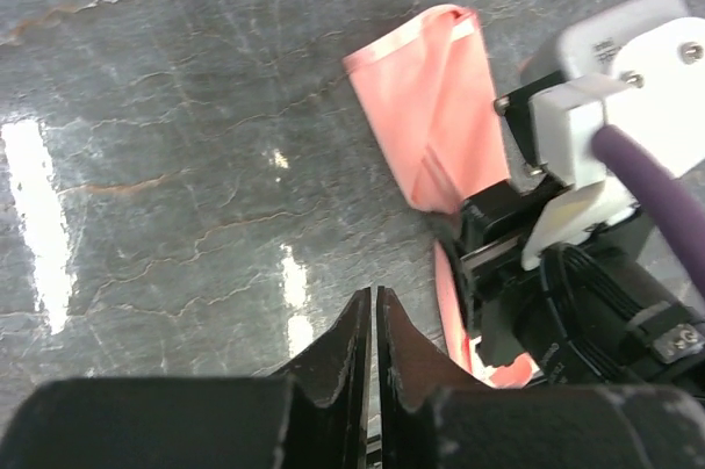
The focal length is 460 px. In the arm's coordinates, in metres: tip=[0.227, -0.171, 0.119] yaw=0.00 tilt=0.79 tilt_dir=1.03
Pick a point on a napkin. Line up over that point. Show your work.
Napkin: at (430, 91)
Going straight down, the gripper lands at: (279, 238)
Offset right in the image ≈ 0.086 m
Offset up in the image ≈ 0.078 m
Image right, in the arm's axes = (cos(yaw), sin(yaw)) = (cos(0.00), sin(0.00)) = (1.000, 0.000)
Image up, in the arm's axes = (-sin(yaw), cos(yaw)) = (0.000, 1.000)
Move = offset right × image right + offset up × image up = 0.086 × (1.000, 0.000) + 0.078 × (0.000, 1.000) = (0.086, 0.078) m
Target = tip + move = (0.227, -0.171) + (0.086, 0.078) = (0.313, -0.093) m
Distance to move = √(0.086² + 0.078²) = 0.116 m
Already lined up (within 0.02 m)? 0.116 ≥ 0.02, so no
